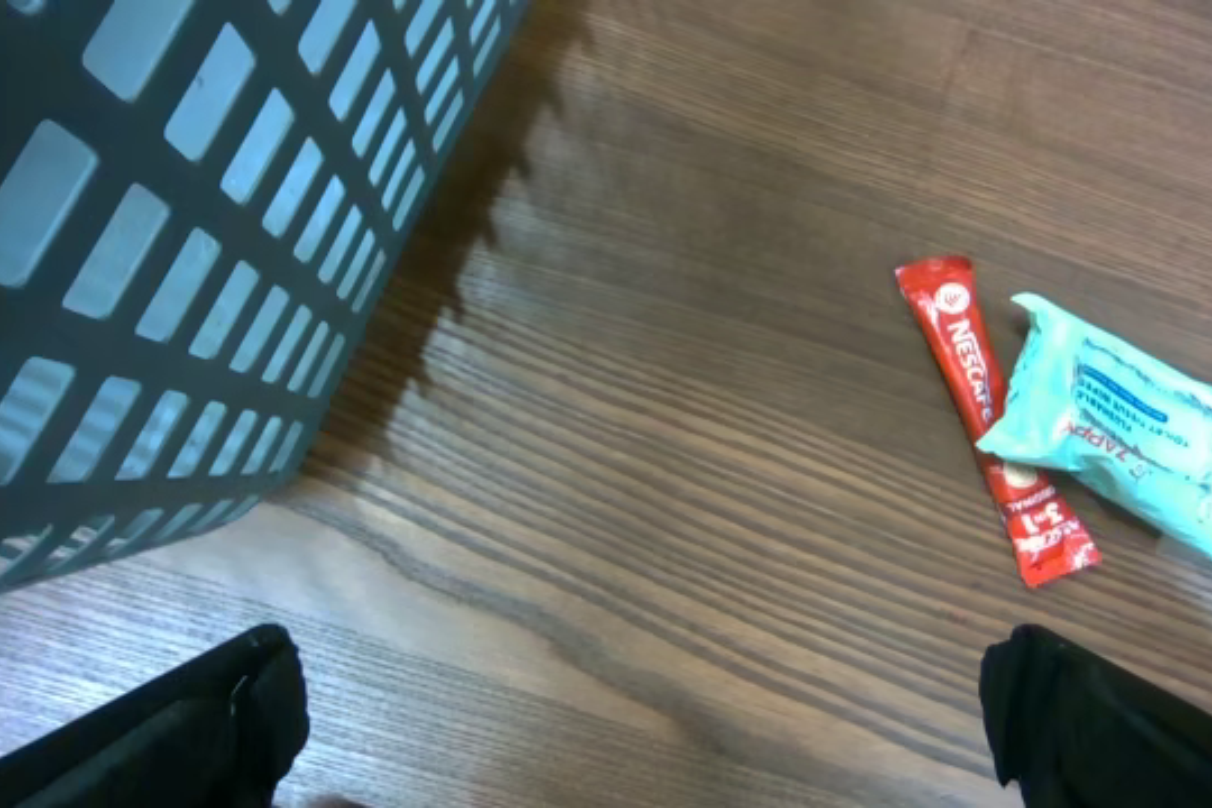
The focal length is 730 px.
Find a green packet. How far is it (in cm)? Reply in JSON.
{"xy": [1114, 418], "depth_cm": 30.6}
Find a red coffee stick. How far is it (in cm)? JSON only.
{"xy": [1049, 537], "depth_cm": 32.0}
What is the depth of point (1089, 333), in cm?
31.8
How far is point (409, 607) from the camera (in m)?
0.309
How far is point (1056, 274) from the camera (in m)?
0.347
